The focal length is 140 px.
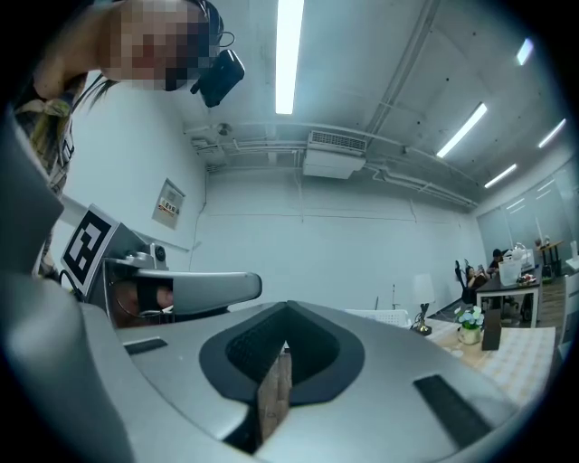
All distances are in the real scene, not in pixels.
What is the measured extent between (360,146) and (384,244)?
1.619 meters

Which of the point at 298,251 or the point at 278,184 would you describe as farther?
the point at 278,184

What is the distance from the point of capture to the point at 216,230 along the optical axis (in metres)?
2.005

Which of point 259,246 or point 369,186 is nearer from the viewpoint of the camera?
point 259,246

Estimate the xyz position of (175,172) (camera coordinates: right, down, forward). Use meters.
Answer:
(-1.505, -0.761, 1.416)

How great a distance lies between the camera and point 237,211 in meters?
2.116

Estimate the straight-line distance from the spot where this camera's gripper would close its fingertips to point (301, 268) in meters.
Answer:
1.867

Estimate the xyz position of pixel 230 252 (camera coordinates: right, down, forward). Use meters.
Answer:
(-0.868, 0.341, 1.913)

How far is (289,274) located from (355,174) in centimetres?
229.2

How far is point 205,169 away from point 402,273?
391.4 centimetres

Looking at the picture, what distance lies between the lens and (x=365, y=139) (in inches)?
70.94

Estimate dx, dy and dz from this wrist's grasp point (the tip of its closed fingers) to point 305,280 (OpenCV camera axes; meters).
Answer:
(0.237, 0.666, 1.737)

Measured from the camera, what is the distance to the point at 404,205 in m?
2.328

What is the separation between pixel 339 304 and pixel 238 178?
8.646ft

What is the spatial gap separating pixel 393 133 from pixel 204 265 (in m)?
3.939

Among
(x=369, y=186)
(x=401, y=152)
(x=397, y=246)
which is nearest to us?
(x=401, y=152)

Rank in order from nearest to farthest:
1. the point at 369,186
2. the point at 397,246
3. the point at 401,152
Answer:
the point at 401,152 → the point at 397,246 → the point at 369,186

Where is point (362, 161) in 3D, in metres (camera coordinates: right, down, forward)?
(1.116, -1.041, 1.806)

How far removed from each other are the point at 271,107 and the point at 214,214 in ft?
5.891

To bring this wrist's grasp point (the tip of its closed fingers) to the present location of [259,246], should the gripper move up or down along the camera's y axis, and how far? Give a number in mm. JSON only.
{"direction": "down", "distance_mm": 192}

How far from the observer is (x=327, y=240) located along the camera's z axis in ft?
6.676

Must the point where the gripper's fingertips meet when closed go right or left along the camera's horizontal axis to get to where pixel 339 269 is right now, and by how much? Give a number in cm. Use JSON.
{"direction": "right", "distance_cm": 75.6}

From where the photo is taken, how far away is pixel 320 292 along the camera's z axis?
5.905 feet

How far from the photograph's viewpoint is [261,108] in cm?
139.3

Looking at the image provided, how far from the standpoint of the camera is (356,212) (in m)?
2.209

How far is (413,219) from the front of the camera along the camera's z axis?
88.12 inches

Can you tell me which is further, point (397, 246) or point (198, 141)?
point (397, 246)
